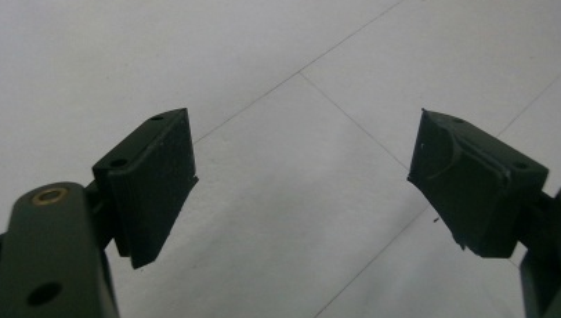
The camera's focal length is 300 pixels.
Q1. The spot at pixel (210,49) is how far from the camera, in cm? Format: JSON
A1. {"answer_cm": 17}

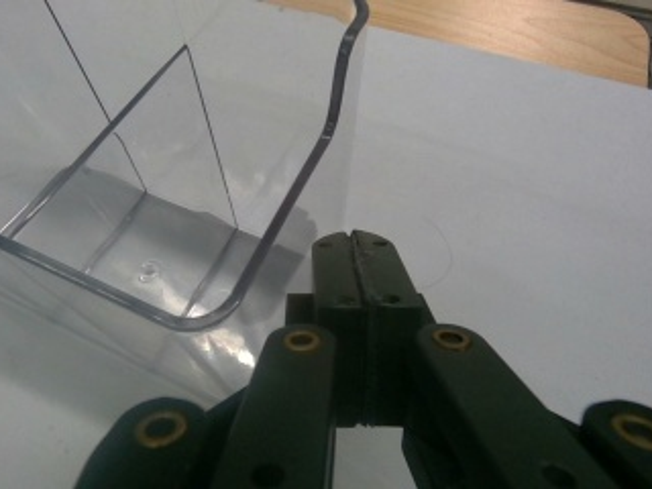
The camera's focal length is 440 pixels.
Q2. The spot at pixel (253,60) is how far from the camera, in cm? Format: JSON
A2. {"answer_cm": 23}

